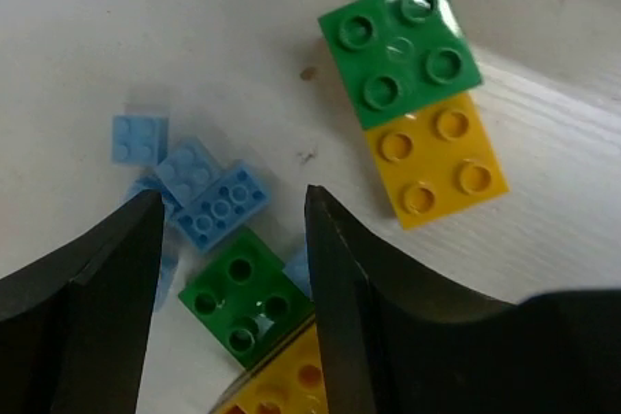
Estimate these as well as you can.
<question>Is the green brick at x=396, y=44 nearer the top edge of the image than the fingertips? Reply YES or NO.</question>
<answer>YES.</answer>
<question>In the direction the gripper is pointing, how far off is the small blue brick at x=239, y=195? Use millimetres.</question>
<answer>15 mm.</answer>
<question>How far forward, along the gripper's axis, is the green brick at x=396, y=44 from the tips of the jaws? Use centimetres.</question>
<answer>2.0 cm.</answer>
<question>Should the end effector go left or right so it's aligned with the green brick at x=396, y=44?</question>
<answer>Right.</answer>
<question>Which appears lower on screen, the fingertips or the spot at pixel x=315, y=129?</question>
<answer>The fingertips.</answer>
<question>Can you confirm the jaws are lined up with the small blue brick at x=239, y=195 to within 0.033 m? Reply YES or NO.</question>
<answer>YES.</answer>
